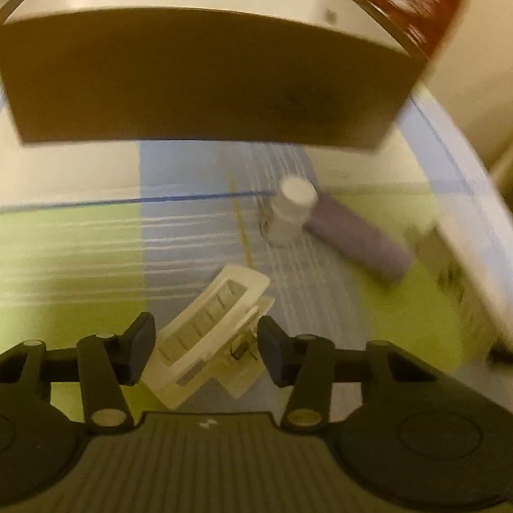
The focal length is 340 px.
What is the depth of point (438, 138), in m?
0.356
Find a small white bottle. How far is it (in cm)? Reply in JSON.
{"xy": [289, 210], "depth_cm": 20.8}
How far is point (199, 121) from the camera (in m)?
0.250
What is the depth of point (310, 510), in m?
0.037
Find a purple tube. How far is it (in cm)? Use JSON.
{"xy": [336, 224], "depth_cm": 23.9}
